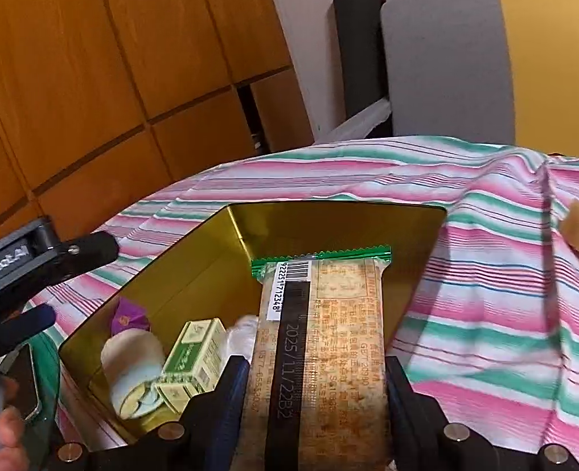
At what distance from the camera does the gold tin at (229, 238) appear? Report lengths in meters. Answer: 0.438 m
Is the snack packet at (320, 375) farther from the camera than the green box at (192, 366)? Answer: No
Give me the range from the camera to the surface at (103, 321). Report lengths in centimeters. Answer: 30.9 cm
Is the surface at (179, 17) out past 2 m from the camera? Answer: No
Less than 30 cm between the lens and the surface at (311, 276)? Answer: Yes
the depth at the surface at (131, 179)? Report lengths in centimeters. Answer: 87.7 cm
